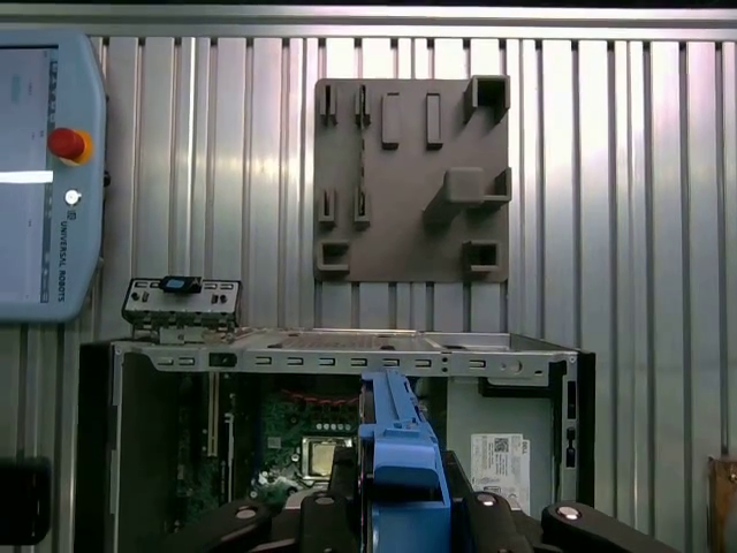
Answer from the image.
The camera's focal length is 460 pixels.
Is the grey fixture plate at (413, 177) more than 1000 millimetres from where the picture was taken? Answer yes or no. Answer: No
what is distance of the teach pendant at (46, 173) to the camera
Tell me briefly. Answer: Looks like 451 millimetres.
At what distance from the camera does the point at (466, 100) appear? Tell me briefly. Answer: Roughly 473 millimetres from the viewpoint.
